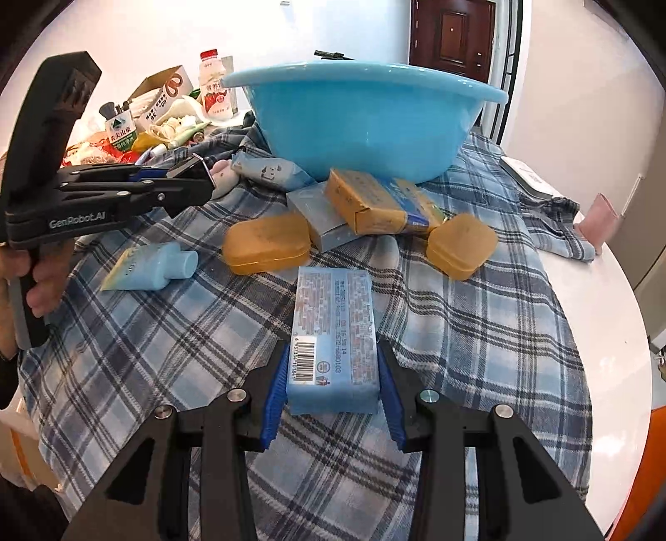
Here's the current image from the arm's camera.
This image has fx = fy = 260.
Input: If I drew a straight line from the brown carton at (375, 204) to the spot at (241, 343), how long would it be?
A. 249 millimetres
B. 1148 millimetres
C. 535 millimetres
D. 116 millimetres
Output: D
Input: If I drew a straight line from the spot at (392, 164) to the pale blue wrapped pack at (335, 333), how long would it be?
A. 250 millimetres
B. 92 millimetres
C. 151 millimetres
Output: C
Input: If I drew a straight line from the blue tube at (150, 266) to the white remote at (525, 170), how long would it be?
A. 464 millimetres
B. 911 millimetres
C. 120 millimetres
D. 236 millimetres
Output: A
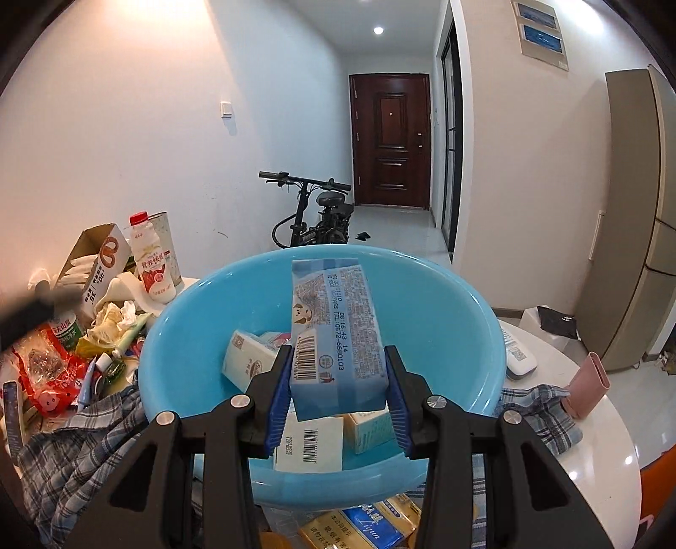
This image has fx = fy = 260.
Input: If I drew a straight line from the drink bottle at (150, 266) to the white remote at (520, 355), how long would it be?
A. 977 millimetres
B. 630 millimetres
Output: B
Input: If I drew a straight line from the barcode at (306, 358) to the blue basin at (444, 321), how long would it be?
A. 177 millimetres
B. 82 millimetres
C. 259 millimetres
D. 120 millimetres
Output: A
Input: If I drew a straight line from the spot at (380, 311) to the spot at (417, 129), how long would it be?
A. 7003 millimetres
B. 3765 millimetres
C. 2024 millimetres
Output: B
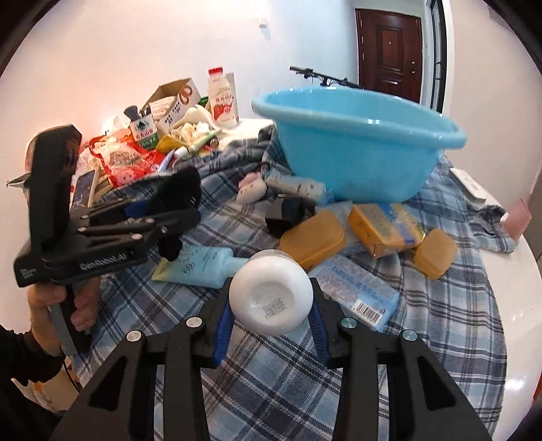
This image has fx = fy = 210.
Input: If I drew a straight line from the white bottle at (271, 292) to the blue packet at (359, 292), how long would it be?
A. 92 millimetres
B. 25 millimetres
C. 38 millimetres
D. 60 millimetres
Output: A
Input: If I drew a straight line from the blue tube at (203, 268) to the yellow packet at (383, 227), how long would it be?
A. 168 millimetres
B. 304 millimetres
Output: A
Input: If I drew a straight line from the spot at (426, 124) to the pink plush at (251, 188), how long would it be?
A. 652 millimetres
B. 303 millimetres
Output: B
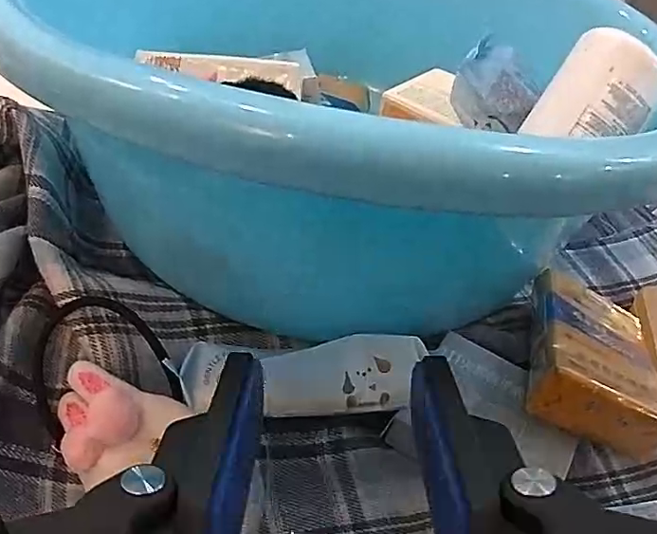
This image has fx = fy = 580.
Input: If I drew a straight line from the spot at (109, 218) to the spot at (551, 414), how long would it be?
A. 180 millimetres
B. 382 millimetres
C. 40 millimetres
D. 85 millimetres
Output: A
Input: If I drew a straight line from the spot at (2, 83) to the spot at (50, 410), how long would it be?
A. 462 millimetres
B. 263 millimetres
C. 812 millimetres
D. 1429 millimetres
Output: B
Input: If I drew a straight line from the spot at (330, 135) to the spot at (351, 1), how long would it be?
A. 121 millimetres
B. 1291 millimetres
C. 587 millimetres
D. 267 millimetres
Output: D
